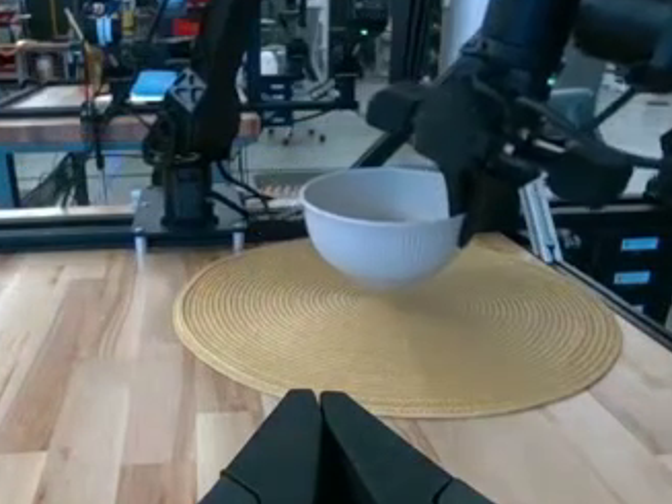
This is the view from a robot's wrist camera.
Q: Straight-line distance, gripper fingertips to the white bowl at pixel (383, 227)?
A: I estimate 0.413 m.
